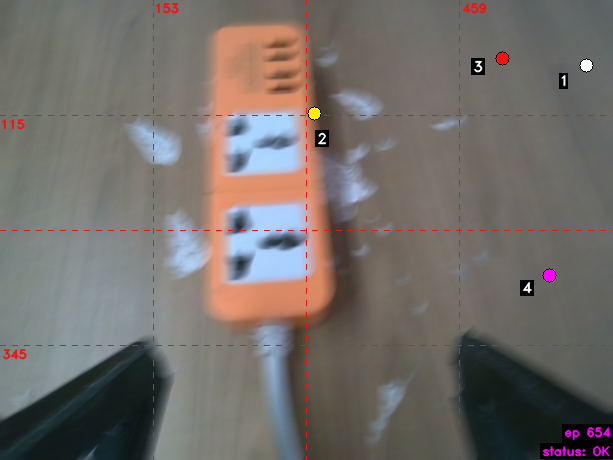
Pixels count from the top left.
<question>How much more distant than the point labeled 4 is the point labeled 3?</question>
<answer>~2.4 inches</answer>
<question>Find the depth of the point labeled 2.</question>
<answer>~8.7 inches</answer>
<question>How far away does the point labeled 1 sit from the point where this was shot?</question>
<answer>~9.8 inches</answer>
